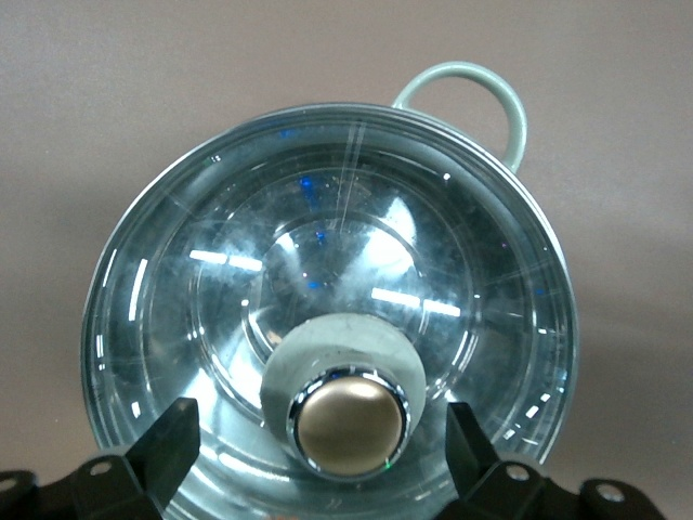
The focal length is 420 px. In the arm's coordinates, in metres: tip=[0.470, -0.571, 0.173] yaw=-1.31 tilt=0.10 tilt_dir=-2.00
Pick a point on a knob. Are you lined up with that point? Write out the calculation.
Knob: pixel (349, 421)
Going straight down, the gripper lands at: (323, 423)
Error right in the picture ≈ 0.008 m
Error up in the picture ≈ 0.012 m
Picture right, in the arm's axes = (cos(yaw), sin(yaw)) = (cos(-1.31), sin(-1.31)) = (0.258, -0.966)
Picture up, in the arm's axes = (-sin(yaw), cos(yaw)) = (0.966, 0.258)
Move = error right · picture right + error up · picture up = 0.008 · (0.258, -0.966) + 0.012 · (0.966, 0.258) = (0.014, -0.005) m
New position = tip + move = (0.470, -0.571) + (0.014, -0.005) = (0.484, -0.576) m
Distance to move = √(0.014² + (-0.005)²) = 0.015 m
Lined up (within 0.02 m)? 0.015 < 0.02, so yes
